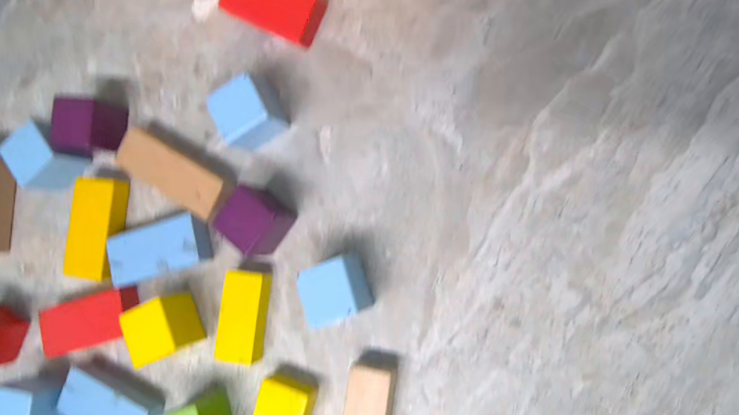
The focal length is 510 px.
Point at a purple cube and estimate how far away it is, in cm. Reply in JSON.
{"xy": [255, 222], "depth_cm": 29.3}
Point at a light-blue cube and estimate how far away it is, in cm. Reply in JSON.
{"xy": [245, 109], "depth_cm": 29.9}
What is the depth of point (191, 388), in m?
0.323
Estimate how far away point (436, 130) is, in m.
0.307
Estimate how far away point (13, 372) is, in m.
0.343
